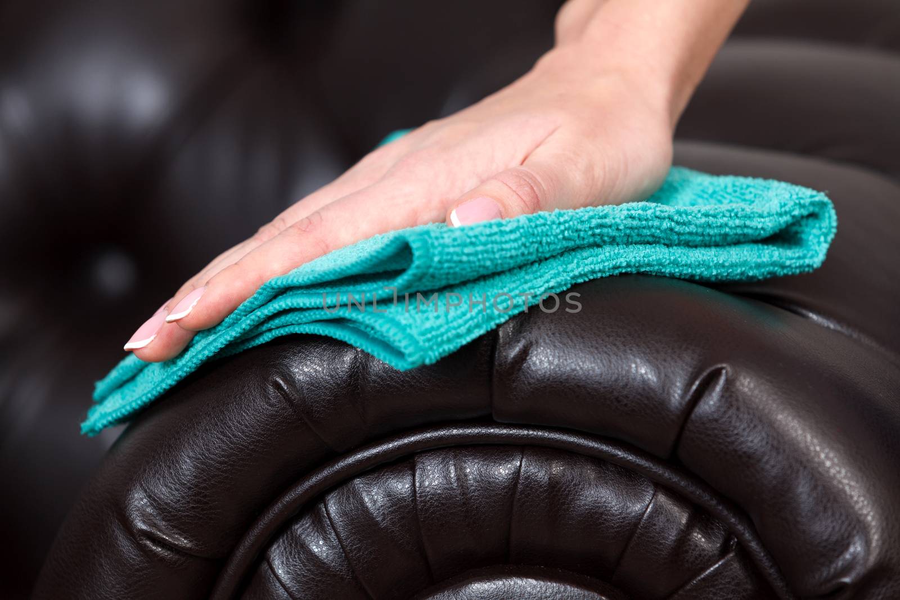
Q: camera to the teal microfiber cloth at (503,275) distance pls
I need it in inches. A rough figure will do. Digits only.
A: 11
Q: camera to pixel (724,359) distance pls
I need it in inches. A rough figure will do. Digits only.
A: 11
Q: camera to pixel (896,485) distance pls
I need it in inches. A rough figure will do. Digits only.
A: 10
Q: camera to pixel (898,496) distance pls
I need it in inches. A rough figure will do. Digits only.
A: 10
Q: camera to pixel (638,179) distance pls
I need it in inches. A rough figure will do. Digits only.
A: 13
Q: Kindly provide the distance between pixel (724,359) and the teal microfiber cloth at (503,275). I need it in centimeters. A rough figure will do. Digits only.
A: 6
